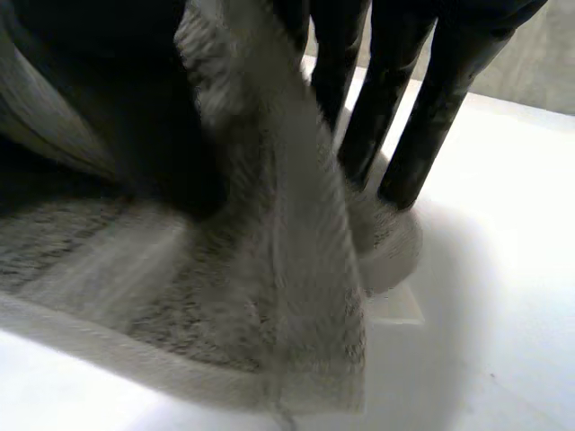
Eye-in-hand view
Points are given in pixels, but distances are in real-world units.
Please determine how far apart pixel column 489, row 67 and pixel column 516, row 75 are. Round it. Around 0.04 metres
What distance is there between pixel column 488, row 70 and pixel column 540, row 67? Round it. Around 0.07 metres
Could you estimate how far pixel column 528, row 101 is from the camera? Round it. Around 0.52 metres
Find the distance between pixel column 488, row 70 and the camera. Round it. Around 0.54 metres
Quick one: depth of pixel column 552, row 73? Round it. Around 0.49 metres
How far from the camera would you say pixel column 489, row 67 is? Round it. Around 0.54 metres
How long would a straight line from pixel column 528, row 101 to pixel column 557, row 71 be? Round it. Around 0.05 metres
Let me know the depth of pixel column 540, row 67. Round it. Around 0.50 metres
